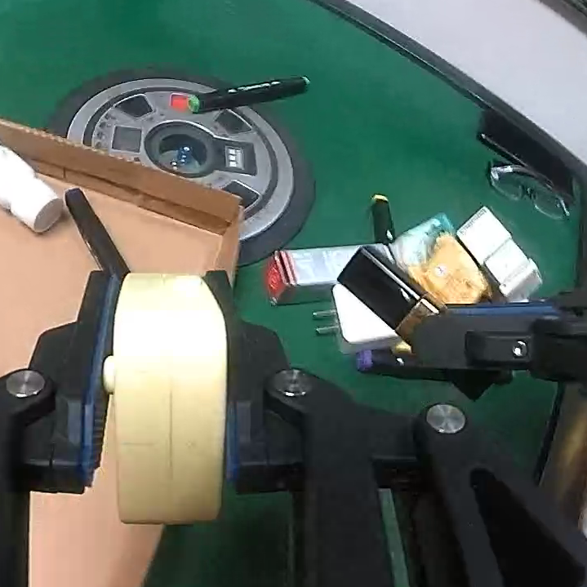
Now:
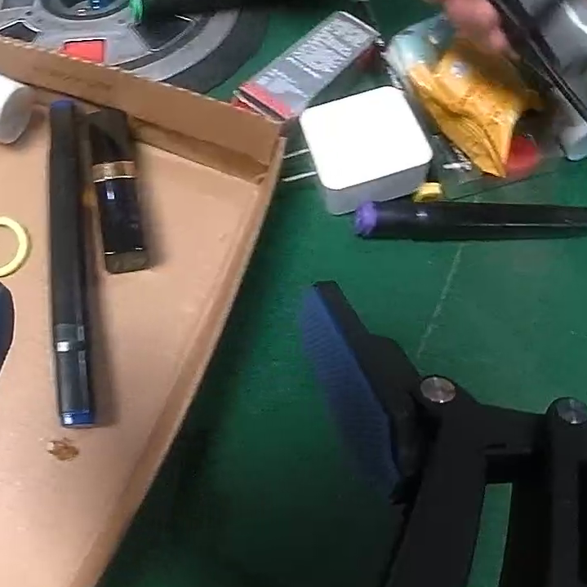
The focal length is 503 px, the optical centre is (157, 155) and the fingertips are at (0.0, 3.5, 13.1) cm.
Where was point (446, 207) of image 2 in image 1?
[416, 358]
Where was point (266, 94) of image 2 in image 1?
[293, 264]
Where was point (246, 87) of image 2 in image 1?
[281, 253]
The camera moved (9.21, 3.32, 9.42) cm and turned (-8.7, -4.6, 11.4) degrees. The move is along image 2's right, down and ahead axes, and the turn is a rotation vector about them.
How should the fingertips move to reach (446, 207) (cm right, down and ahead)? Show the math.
Same point in image 1: (416, 358)
Lens distortion: too large to triangulate
Depth ≈ 19.7 cm
Right of the camera ≈ 12.9 cm
Down from the camera ≈ 2.3 cm
From the fingertips = (right, down, depth) - fingertips = (12.9, 2.3, 19.7) - (0.0, 3.5, 13.1) = (12.9, -1.2, 6.6) cm
Between the fingers? no
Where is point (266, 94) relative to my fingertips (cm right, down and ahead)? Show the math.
Same point in image 1: (293, 264)
Lens distortion: too large to triangulate
Depth ≈ 22.2 cm
Right of the camera = (x - centre x) × depth / focal length = (266 - 157) × 22.2 / 503 = 4.8 cm
Down from the camera = (y - centre y) × depth / focal length = (94 - 155) × 22.2 / 503 = -2.7 cm
From the fingertips = (right, down, depth) - fingertips = (4.8, -2.7, 22.2) - (0.0, 3.5, 13.1) = (4.8, -6.2, 9.1) cm
Between the fingers? no
